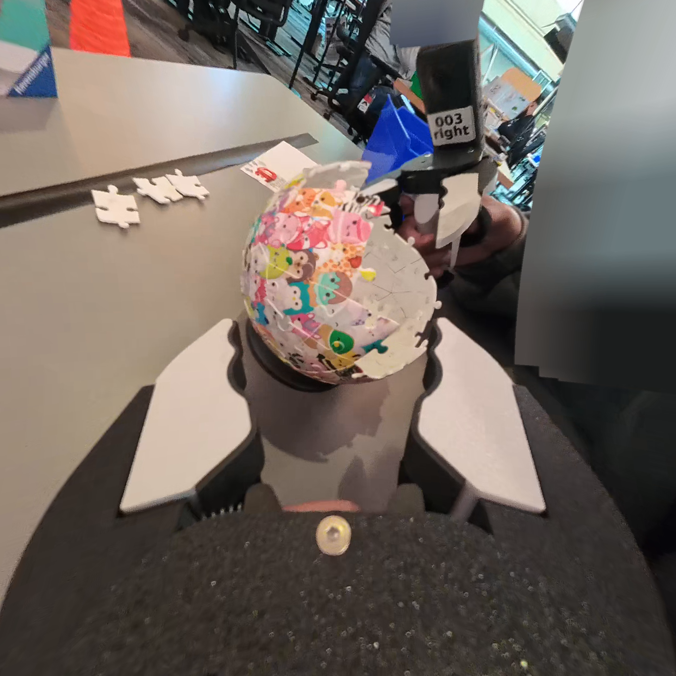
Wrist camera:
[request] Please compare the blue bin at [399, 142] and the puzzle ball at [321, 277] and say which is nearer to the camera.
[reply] The puzzle ball
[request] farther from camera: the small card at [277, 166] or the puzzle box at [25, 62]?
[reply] The small card
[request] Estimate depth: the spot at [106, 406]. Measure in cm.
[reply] About 14.1 cm
